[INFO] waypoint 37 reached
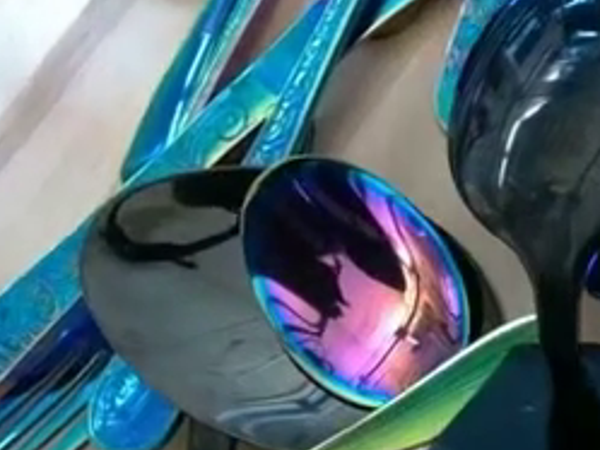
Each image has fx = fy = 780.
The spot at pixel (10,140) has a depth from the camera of eighteen centimetres.
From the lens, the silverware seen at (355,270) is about eleven centimetres away.
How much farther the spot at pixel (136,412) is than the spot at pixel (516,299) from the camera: two centimetres.
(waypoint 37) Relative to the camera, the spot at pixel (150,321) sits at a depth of twelve centimetres.
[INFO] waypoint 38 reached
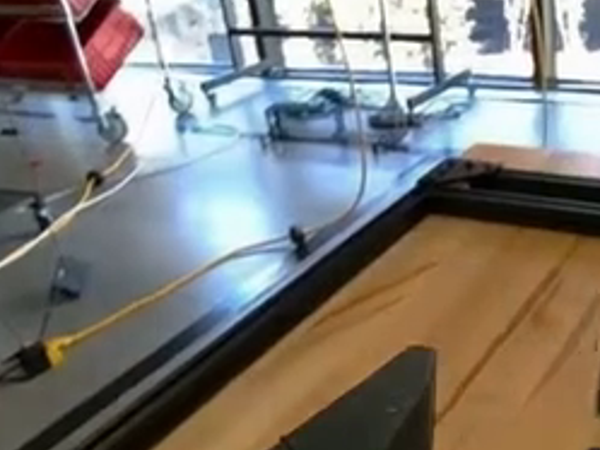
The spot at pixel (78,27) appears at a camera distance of three hundred sixty-one centimetres.
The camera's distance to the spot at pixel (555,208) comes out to sixty-three centimetres.
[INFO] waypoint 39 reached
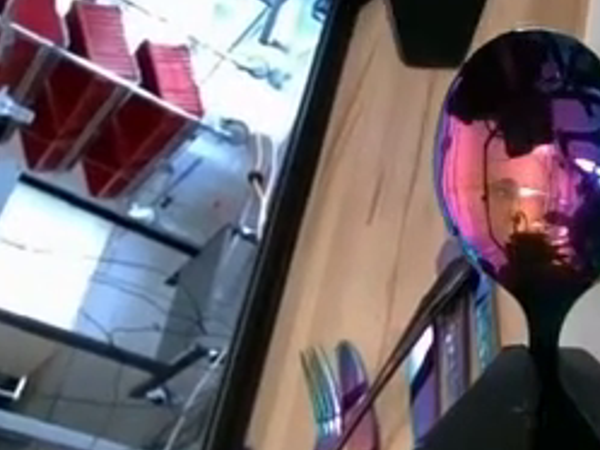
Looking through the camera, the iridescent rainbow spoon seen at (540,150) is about ten centimetres away.
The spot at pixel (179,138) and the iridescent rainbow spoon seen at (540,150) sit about three hundred seventy-four centimetres from each other.
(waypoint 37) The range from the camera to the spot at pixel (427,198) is thirteen centimetres.
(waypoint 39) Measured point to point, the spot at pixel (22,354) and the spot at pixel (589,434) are two hundred ninety-eight centimetres apart.
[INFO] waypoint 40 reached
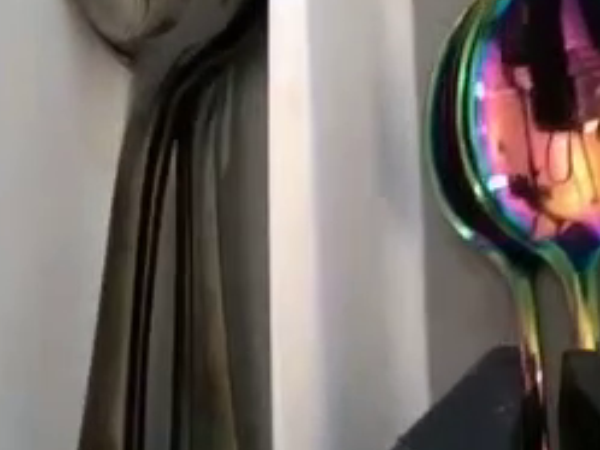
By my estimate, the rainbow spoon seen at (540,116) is eleven centimetres from the camera.
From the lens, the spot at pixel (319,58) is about twelve centimetres away.
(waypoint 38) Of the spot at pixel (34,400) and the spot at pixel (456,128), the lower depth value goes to the spot at pixel (34,400).
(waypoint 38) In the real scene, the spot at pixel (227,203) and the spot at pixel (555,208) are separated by two hundred twenty-seven centimetres, point to point.
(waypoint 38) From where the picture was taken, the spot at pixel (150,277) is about two hundred forty-two centimetres away.
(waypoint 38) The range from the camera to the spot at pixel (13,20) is three hundred seventy-two centimetres.
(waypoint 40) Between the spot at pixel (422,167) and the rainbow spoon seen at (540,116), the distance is three centimetres.
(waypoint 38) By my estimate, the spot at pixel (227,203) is two hundred eighty-five centimetres from the camera.
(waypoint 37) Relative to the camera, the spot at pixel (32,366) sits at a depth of fifteen centimetres.
